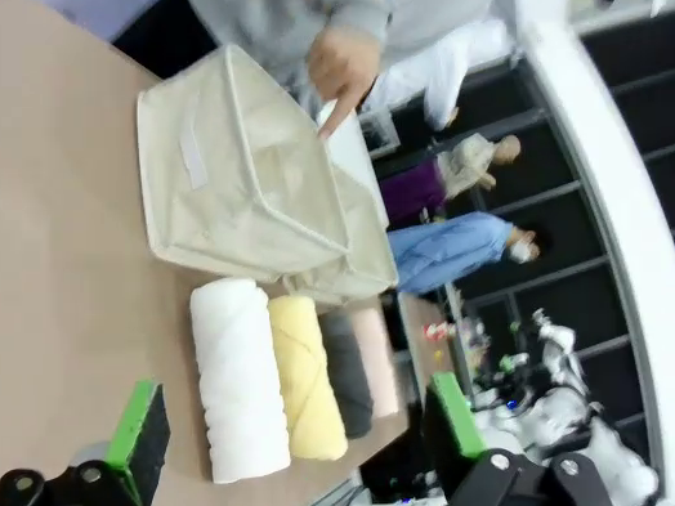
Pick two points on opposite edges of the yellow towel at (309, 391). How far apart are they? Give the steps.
Actual size ≈ 21.5 cm
Opposite edges: (295, 296), (320, 459)
Apparent size = √((320 − 295)² + (459 − 296)²) = 165 px
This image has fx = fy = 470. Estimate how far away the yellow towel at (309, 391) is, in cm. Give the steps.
Depth = focal length × actual size / apparent size = 470 × 21.5 / 165 = 61.2 cm
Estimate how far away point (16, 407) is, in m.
0.28
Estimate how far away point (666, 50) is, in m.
3.26
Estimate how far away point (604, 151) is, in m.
3.65
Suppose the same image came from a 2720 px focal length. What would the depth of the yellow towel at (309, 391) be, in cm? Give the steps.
Depth = focal length × actual size / apparent size = 2720 × 21.5 / 165 = 354.4 cm
